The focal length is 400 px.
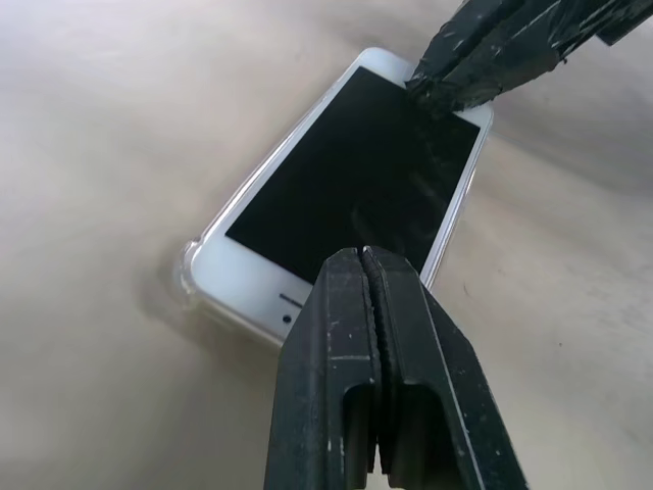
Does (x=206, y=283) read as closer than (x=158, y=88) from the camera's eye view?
Yes

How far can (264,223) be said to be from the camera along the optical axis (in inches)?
4.17

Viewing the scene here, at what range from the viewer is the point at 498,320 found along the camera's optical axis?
0.390ft

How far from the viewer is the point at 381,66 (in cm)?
15.3

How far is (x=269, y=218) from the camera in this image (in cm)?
10.7

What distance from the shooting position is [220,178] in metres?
0.12

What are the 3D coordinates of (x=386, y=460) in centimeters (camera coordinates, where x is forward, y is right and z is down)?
(6.4, 0.9, 3.5)

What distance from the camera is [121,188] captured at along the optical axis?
10.8cm

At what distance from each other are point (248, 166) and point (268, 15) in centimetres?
7.2

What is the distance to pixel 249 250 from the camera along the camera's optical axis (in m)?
0.10

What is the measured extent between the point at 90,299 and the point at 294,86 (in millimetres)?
97

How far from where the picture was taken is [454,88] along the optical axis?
5.04 inches

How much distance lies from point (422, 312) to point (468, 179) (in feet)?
0.26

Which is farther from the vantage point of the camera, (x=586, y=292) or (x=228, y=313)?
(x=586, y=292)

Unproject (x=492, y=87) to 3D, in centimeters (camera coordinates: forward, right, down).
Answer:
(12.4, 5.1, -5.0)

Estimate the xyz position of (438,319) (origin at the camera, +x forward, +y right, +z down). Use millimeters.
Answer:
(66, 18, 12)

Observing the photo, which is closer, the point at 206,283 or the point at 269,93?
the point at 206,283

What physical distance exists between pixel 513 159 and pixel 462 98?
35 millimetres

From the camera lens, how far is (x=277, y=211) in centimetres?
10.9

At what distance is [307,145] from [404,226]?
0.05 metres

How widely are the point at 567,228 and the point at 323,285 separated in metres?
0.11
